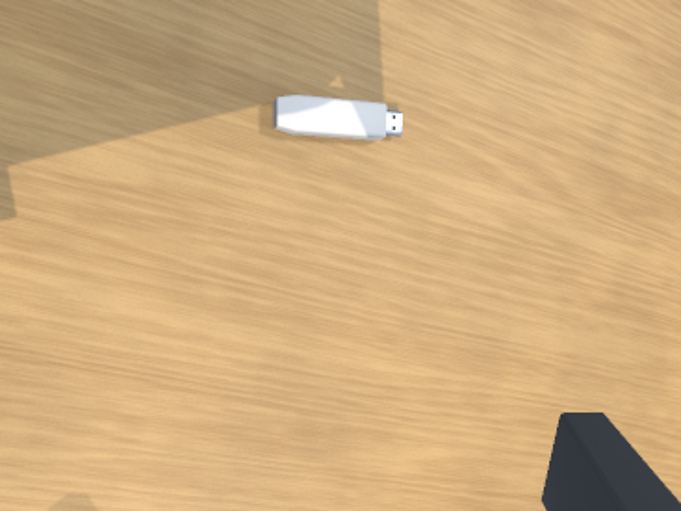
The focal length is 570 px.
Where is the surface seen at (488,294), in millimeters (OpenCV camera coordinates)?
(57, 15, 223)

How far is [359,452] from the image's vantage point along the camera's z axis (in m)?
0.205

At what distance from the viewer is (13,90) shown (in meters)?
0.167

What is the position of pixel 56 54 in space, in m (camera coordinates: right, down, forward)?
(-0.082, -0.057, 0.171)

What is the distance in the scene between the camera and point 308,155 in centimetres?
19.8

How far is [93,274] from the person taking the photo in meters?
0.174

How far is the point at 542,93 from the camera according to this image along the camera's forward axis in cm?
22.9

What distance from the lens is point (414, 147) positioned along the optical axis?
0.211m

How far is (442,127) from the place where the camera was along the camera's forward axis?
0.705ft

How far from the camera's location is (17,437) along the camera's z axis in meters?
0.166
